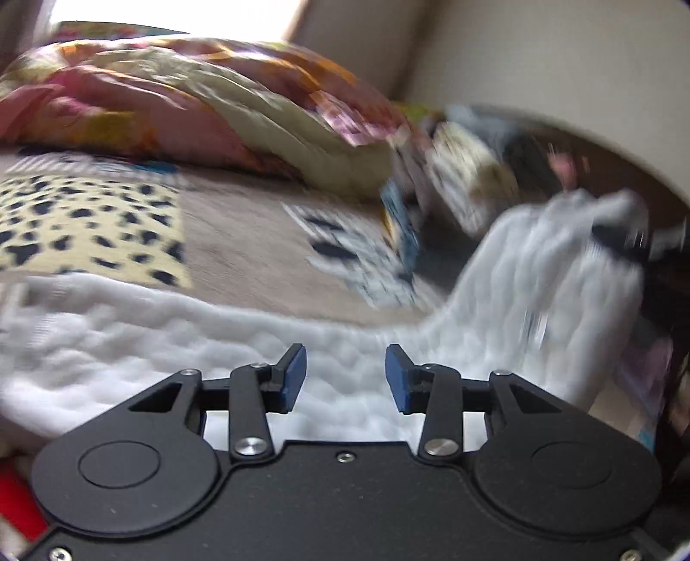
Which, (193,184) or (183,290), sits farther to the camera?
(193,184)

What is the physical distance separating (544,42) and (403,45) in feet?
2.985

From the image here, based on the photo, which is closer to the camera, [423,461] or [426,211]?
[423,461]

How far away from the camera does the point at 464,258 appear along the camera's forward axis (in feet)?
1.547

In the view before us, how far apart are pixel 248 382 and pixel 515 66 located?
168.7 cm

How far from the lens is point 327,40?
138.9cm

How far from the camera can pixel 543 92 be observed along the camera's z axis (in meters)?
1.037

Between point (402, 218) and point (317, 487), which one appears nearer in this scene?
point (317, 487)

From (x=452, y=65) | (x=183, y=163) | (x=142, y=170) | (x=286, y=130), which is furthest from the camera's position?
(x=452, y=65)

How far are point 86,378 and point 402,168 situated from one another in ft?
1.736

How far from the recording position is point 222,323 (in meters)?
0.200

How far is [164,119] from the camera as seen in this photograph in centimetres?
48.3

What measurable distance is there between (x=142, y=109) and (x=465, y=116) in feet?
1.946

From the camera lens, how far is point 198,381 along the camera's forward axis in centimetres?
8.7

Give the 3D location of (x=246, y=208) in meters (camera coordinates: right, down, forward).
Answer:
(-0.148, -0.102, 0.446)

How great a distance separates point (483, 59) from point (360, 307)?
1.650 m

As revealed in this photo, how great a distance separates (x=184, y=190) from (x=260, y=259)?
0.684 ft

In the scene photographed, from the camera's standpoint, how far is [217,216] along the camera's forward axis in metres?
0.385

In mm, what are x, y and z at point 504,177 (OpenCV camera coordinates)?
(236, -152, 422)

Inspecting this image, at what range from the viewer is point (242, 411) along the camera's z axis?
7.3 centimetres

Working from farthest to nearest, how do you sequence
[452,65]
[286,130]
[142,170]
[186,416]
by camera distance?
1. [452,65]
2. [286,130]
3. [142,170]
4. [186,416]

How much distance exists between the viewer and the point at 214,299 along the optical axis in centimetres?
24.2

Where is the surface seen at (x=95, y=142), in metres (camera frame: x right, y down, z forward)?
(-0.475, -0.257, 0.426)
